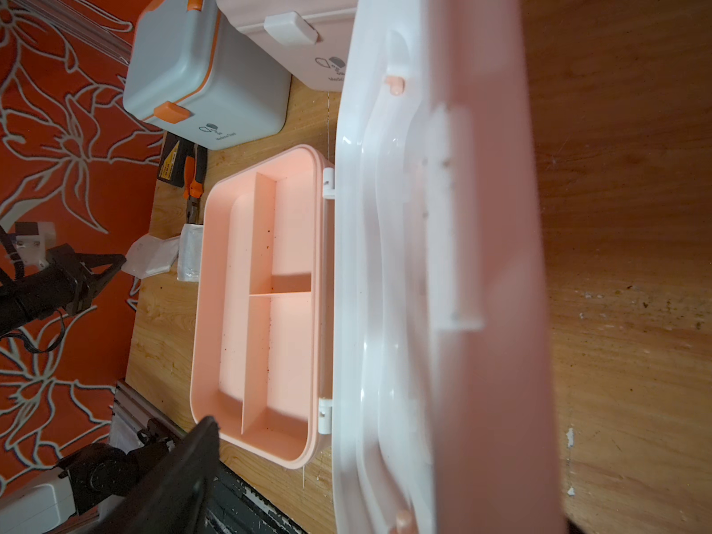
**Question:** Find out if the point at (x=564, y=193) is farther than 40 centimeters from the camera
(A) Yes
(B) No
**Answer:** (B)

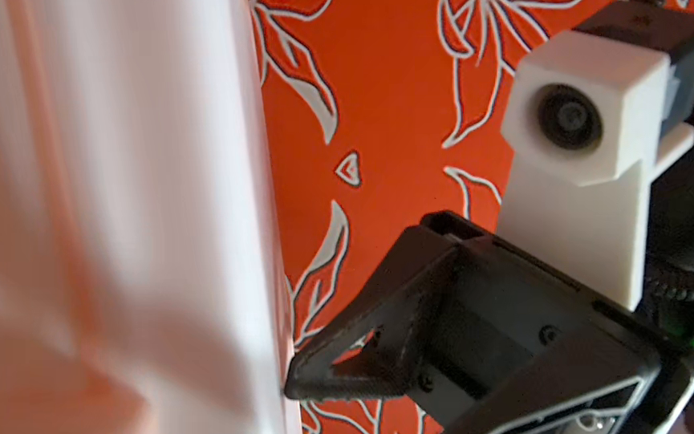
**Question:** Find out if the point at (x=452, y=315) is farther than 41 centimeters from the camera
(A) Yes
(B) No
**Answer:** (B)

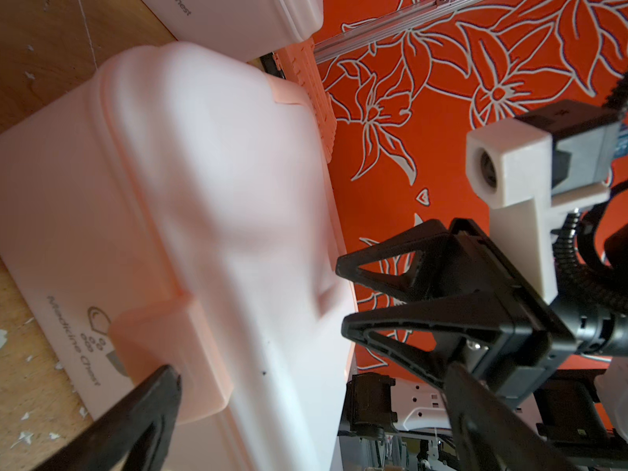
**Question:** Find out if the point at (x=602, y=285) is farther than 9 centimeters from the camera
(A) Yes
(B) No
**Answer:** (A)

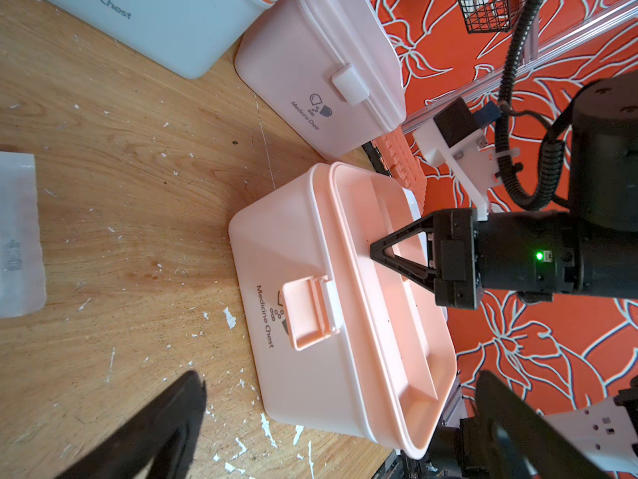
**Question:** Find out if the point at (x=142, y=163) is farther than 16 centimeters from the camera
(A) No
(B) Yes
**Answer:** (B)

